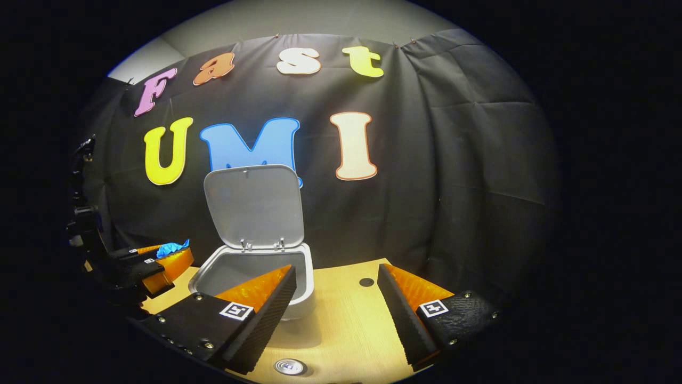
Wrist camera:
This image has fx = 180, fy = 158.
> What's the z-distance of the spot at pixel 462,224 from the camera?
Somewhere near 57.3cm.
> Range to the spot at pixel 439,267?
The camera is 65.1cm from the spot at pixel 439,267.
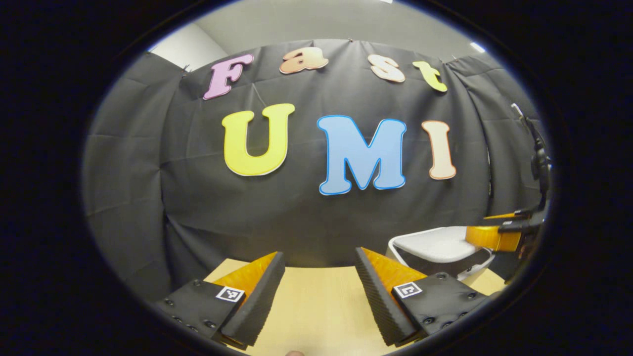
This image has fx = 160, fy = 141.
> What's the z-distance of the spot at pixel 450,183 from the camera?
Somewhere near 59.4cm.
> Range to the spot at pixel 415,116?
The camera is 59.8cm from the spot at pixel 415,116.
